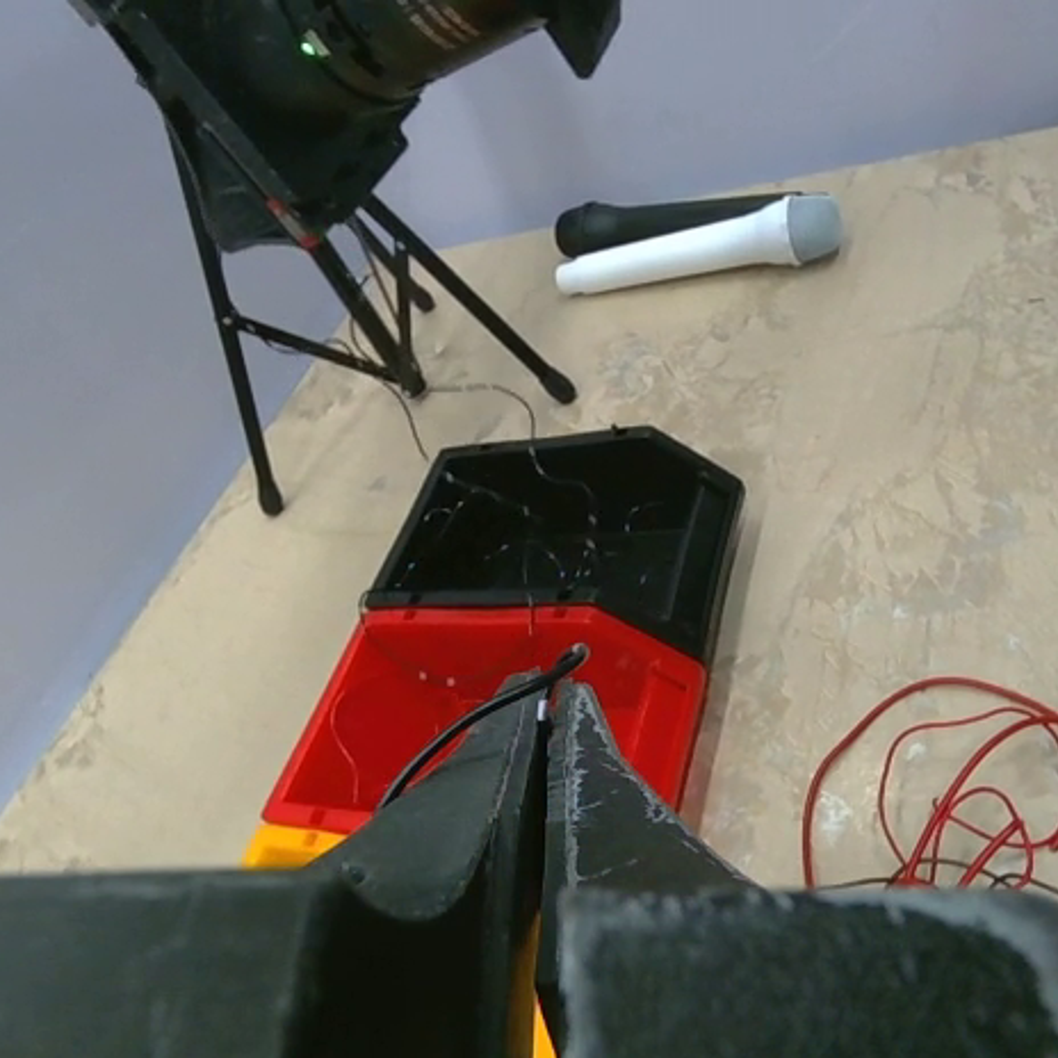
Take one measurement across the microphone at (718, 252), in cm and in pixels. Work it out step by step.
True size ≈ 21.8 cm
Endpoints: (578, 293), (839, 218)
Size in pixels = sqrt((839 - 578)^2 + (293 - 218)^2) = 272 px
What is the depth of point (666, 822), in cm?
8.8
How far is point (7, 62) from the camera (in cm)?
65.9
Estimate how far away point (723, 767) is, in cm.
42.5
